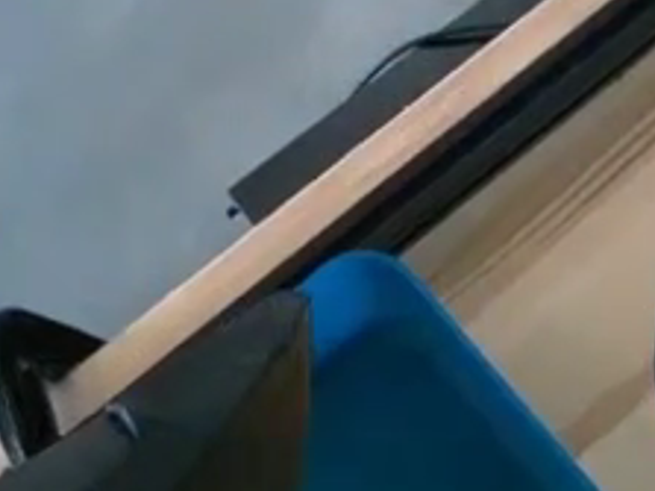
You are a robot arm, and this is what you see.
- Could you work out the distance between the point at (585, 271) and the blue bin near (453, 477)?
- 9 centimetres.
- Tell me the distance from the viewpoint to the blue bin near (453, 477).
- 33 centimetres.
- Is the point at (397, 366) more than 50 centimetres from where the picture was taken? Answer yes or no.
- No.
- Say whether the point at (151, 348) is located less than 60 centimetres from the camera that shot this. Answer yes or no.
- Yes.
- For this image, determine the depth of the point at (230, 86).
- 143 centimetres.
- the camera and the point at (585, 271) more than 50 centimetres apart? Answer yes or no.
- No.
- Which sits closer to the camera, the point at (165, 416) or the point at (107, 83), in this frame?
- The point at (165, 416).
